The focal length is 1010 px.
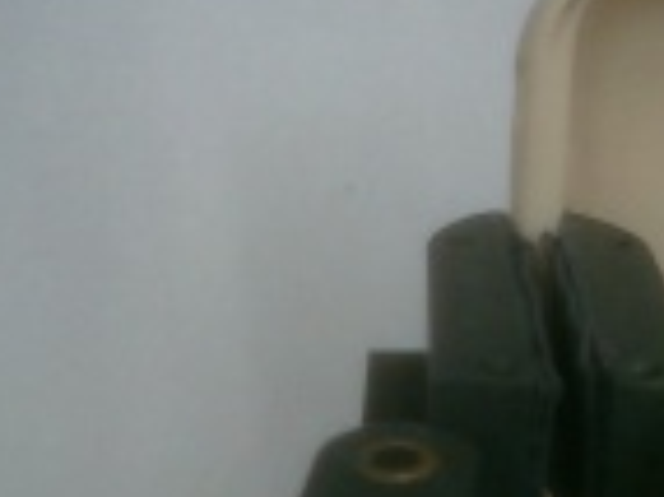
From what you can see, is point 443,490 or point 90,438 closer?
point 443,490

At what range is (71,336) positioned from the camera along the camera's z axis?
0.667ft

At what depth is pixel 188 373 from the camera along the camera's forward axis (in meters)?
0.199

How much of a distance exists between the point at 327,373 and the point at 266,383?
12 mm

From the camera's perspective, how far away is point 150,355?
20.1 cm

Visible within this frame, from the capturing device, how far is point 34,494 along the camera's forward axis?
0.189 m

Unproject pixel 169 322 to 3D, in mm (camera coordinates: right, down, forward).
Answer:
(-31, 15, 204)

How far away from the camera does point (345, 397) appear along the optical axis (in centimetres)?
19.5

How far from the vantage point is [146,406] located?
19.6 cm

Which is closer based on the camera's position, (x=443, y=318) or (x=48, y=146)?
(x=443, y=318)

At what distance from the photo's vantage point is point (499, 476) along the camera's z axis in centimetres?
7.9

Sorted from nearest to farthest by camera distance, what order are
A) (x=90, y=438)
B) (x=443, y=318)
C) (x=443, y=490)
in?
(x=443, y=490), (x=443, y=318), (x=90, y=438)

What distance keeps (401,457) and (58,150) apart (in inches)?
6.61

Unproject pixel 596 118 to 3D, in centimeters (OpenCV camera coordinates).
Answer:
(3.6, -1.7, 13.2)

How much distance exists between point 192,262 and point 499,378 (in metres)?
0.138

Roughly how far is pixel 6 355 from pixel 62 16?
0.281 feet

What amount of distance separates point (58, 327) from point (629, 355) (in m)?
0.148

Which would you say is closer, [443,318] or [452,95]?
[443,318]

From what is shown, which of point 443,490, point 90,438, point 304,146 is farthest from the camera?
point 304,146

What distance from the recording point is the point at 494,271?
0.101 meters

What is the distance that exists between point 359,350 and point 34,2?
0.118 m

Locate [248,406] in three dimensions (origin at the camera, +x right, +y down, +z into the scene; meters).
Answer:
(-0.015, 0.030, 0.195)

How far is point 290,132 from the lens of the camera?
226mm
